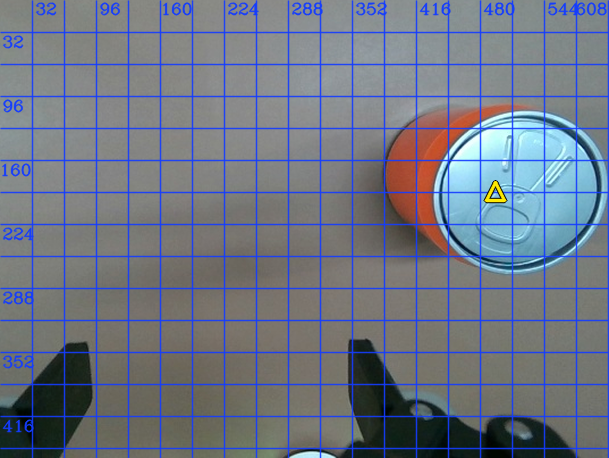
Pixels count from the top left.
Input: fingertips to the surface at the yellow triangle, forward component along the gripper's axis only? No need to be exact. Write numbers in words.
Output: Twenty-eight centimetres.
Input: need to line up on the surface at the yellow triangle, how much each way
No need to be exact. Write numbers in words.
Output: Twenty-six centimetres right and two centimetres up.
